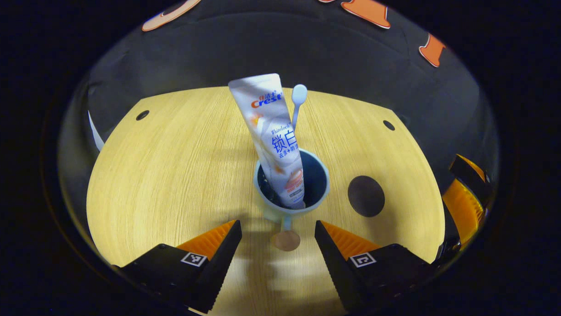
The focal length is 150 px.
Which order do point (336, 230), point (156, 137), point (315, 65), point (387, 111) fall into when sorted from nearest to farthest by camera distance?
point (336, 230) < point (156, 137) < point (315, 65) < point (387, 111)

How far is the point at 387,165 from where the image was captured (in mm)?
306

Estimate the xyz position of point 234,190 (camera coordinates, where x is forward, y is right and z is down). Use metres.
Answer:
(0.211, -0.070, 0.056)

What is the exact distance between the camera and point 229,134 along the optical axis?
0.931ft

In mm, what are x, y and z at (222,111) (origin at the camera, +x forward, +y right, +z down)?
(328, -145, -132)

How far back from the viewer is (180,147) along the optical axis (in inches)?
9.67

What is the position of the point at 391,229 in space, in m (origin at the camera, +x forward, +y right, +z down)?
(0.195, 0.224, 0.161)

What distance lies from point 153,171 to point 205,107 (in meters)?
0.229

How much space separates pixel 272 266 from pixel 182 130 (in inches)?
13.44

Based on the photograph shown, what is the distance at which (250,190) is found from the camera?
0.216m

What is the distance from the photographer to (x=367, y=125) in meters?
0.395

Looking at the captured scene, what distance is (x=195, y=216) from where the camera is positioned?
0.174m

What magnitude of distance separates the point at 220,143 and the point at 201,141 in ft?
0.145

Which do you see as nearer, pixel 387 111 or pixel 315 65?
pixel 315 65

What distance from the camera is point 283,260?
0.507 feet

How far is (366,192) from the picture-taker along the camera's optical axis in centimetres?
24.5

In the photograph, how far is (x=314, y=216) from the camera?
8.04 inches

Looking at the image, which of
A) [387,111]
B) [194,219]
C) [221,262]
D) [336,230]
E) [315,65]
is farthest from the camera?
[387,111]

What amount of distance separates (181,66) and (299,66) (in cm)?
37.3

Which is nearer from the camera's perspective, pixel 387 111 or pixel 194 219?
pixel 194 219

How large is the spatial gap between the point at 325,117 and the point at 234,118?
0.239 metres

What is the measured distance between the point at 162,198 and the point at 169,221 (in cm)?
4.9

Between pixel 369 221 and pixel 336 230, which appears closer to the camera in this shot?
pixel 336 230
